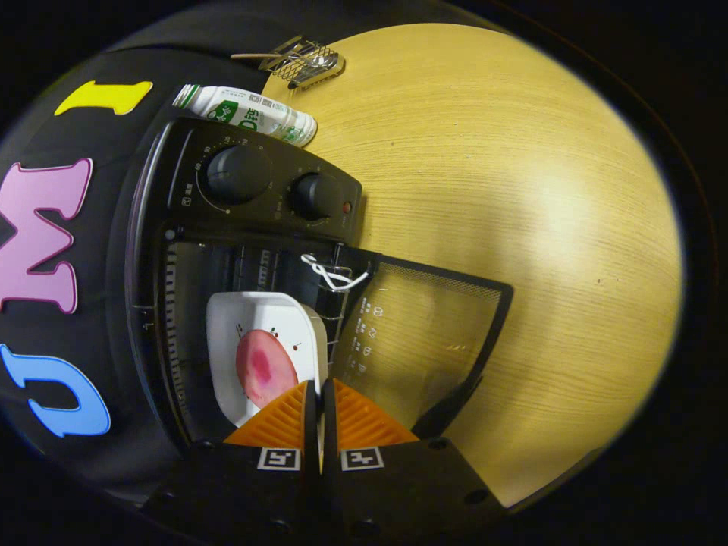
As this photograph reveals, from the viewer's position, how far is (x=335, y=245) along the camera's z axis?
203 mm

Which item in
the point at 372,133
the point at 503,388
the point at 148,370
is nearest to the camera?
the point at 148,370

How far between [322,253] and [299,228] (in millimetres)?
38

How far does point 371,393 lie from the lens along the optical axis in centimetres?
23.1

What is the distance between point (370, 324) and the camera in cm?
23.2

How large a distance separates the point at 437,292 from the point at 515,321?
0.073m

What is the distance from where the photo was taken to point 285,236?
16.2 centimetres

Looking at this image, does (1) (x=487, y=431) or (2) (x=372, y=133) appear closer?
(1) (x=487, y=431)

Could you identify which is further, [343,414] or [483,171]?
[483,171]

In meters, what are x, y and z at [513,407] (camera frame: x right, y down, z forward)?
(0.142, 0.133, 0.161)

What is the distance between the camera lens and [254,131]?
11.5cm

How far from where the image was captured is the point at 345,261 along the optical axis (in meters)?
0.202

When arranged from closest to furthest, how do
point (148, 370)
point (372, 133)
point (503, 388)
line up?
point (148, 370), point (503, 388), point (372, 133)

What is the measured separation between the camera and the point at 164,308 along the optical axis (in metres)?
0.100

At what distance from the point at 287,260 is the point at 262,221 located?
0.136 m

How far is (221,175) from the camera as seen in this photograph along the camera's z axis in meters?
0.100

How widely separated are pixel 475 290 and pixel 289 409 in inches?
6.41

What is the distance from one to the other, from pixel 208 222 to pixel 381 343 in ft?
0.612

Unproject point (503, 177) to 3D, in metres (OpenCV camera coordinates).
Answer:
(0.119, -0.089, 0.168)

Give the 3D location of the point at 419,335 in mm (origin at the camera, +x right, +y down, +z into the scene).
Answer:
(50, 62, 208)

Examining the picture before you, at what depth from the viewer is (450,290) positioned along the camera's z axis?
195 millimetres

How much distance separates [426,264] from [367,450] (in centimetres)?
16.9
